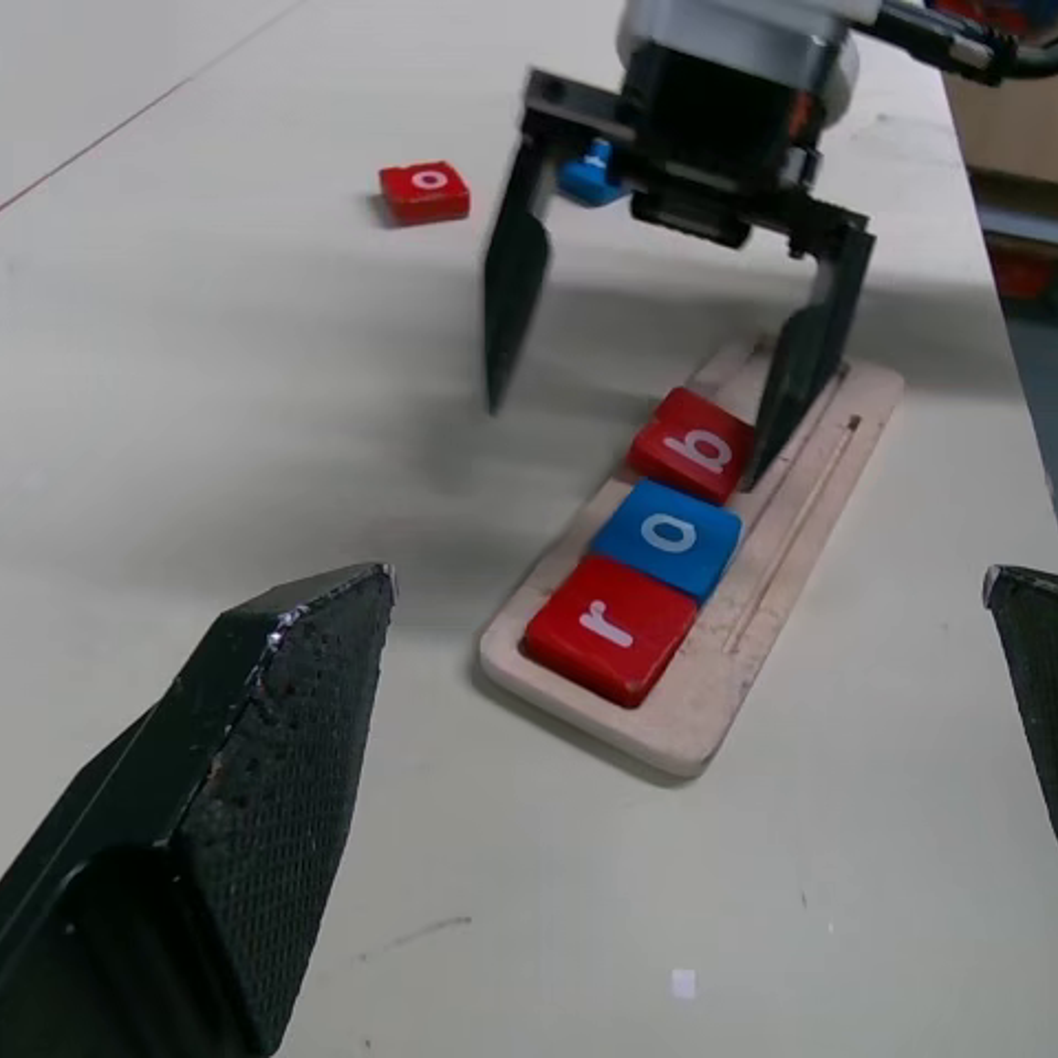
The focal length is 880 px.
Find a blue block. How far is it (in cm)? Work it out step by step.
Location: (679, 538)
Opposite edges: (617, 511), (727, 562)
Size in pixels = sqrt((727 - 617)**2 + (562 - 511)**2) = 121 px
Physical size ~ 3.2 cm
Distance from the camera = focal length * physical size / size in pixels = 880 * 3.2 / 121 = 23.3 cm
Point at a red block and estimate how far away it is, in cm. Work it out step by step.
Location: (609, 629)
Opposite edges: (550, 597), (669, 659)
Size in pixels = sqrt((669 - 550)**2 + (659 - 597)**2) = 134 px
Physical size ~ 3.2 cm
Distance from the camera = focal length * physical size / size in pixels = 880 * 3.2 / 134 = 21.0 cm
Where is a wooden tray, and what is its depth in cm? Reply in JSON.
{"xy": [673, 732], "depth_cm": 19.3}
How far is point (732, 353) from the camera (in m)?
0.296
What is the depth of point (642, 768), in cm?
19.2
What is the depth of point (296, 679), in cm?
7.4
